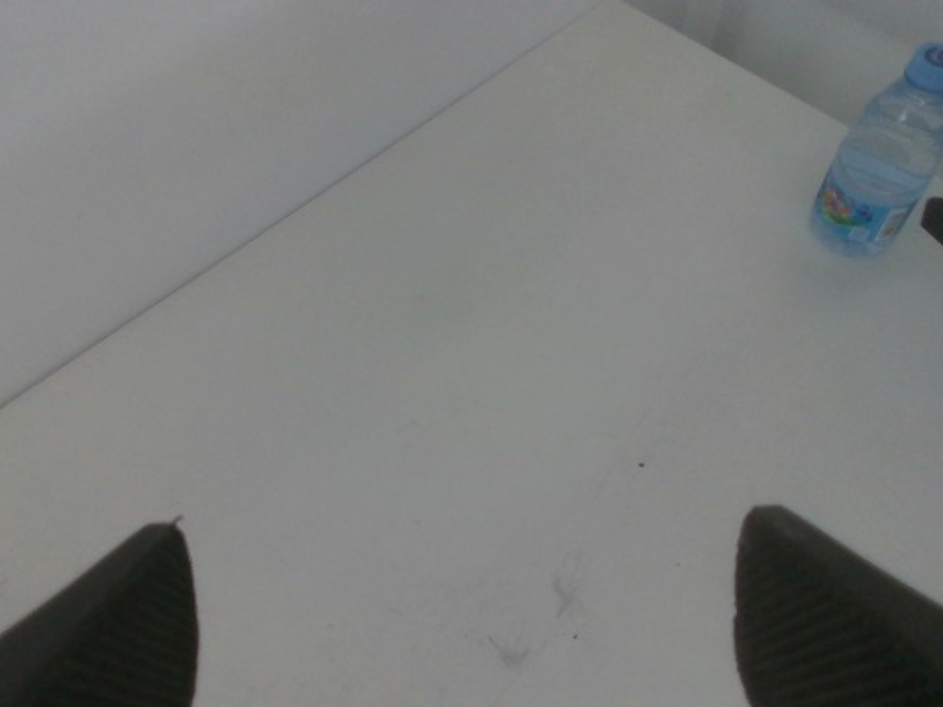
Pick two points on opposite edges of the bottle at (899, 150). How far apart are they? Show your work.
True span ≈ 5.8 cm
Opposite edges: (855, 124), (934, 172)
Span in the image = √((934 - 855)² + (172 - 124)²) = 92 px
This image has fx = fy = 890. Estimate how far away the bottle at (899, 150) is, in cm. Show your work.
Distance = focal length × true span / span in the image = 890 × 5.8 / 92 = 56.1 cm
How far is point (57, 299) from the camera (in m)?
0.613
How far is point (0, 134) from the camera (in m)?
0.508
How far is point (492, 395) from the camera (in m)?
0.627
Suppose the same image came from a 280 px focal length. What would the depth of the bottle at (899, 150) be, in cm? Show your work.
Distance = focal length × true span / span in the image = 280 × 5.8 / 92 = 17.7 cm
